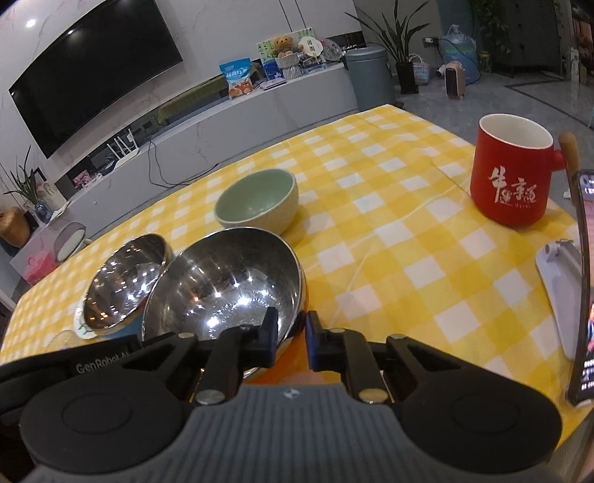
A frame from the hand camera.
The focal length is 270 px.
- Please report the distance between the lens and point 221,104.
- ~143.5 centimetres
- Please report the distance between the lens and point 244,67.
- ~137.1 centimetres
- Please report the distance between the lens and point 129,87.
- ~120.6 centimetres
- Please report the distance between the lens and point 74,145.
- ~134.6 centimetres
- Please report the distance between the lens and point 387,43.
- ~130.7 centimetres
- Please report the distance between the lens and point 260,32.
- ~127.0 centimetres
